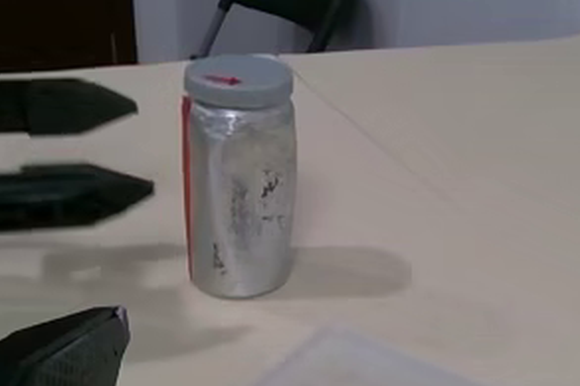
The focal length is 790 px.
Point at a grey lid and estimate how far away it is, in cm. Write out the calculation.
Position in the image: (218, 80)
Opposite edges: (185, 82), (291, 82)
Apparent span = 291 − 185 = 106 px
Actual span ≈ 4.8 cm
Depth = focal length × actual span / apparent span = 790 × 4.8 / 106 = 35.8 cm
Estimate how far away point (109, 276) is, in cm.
41.7
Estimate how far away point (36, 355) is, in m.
0.078
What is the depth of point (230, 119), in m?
0.348
